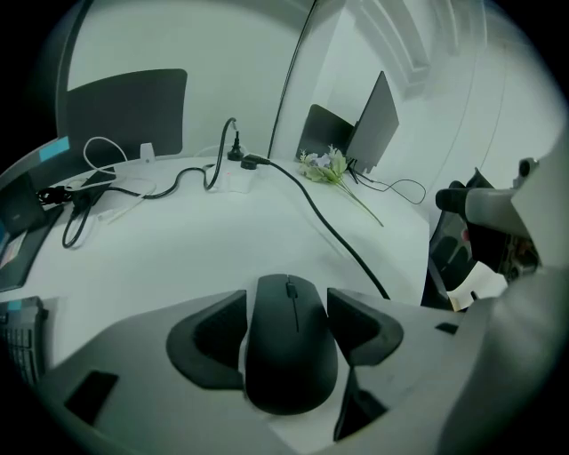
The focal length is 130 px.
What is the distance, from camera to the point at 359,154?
536 mm

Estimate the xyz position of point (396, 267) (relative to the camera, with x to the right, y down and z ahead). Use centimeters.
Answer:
(20.0, 7.5, 19.9)

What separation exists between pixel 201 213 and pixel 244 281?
12.1 cm

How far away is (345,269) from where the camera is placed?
0.546 ft

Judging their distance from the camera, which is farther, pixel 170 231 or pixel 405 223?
pixel 405 223

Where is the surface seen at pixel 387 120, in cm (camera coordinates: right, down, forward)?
(51.3, -54.0, 47.7)

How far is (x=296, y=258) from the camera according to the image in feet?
0.530

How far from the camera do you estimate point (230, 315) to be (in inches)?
3.15

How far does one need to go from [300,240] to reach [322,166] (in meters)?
0.287

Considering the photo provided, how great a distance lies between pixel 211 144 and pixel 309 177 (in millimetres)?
511

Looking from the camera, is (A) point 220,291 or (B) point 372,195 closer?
(A) point 220,291

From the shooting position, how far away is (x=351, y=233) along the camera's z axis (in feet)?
0.783

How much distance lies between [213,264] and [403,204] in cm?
92.4

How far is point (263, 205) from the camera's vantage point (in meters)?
0.229

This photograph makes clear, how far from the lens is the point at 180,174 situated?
23.3 centimetres

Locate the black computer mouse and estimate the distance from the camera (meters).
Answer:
[289,342], 0.079 meters

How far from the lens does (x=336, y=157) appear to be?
0.384 m

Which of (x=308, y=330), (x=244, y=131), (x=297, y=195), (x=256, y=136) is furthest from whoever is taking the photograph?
(x=256, y=136)

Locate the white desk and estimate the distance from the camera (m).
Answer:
(222, 249), 0.143 m
